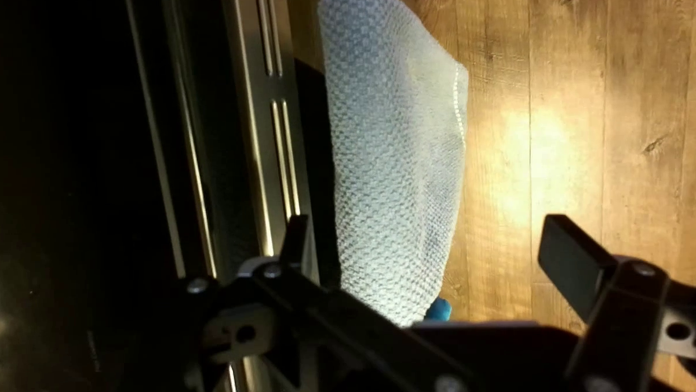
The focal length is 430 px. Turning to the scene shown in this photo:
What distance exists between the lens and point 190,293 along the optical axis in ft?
0.342

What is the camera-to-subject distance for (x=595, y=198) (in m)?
1.017

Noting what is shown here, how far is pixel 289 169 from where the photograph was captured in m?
0.262

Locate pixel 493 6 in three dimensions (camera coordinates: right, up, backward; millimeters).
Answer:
(332, 432, -967)

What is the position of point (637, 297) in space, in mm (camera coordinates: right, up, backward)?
(66, -23, -97)

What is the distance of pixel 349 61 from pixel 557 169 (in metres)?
0.957

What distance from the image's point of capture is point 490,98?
3.353 ft

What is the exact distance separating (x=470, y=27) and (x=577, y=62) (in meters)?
0.249

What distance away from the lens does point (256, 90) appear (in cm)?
22.3

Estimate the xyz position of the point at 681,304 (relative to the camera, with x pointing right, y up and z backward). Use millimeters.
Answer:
(88, -28, -112)

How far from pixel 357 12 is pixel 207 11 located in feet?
0.225

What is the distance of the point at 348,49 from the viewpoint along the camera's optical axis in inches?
8.19

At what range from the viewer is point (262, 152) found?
0.746 ft

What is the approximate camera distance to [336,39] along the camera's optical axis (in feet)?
0.687

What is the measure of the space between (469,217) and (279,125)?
94.5 centimetres

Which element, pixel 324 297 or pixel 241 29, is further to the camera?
pixel 241 29

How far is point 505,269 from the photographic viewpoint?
113.2cm

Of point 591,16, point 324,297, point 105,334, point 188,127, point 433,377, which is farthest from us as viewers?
point 591,16

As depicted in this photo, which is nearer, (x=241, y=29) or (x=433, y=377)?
(x=433, y=377)

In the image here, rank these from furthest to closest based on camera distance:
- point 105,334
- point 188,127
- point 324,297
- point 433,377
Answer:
point 105,334, point 188,127, point 324,297, point 433,377

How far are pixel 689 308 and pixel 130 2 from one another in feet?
0.681

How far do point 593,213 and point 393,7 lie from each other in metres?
1.002
